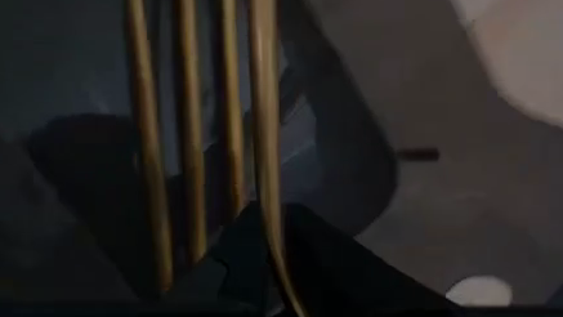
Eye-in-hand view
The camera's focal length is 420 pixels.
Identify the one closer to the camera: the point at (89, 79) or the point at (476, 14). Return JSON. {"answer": "point at (89, 79)"}
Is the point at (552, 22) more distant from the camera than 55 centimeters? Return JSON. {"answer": false}
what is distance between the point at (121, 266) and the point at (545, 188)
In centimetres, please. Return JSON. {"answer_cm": 24.3}
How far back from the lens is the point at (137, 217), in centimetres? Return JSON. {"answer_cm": 15.1}
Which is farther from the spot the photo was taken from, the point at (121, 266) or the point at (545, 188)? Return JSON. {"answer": "point at (545, 188)"}
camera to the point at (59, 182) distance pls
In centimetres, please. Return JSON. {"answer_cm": 14.0}
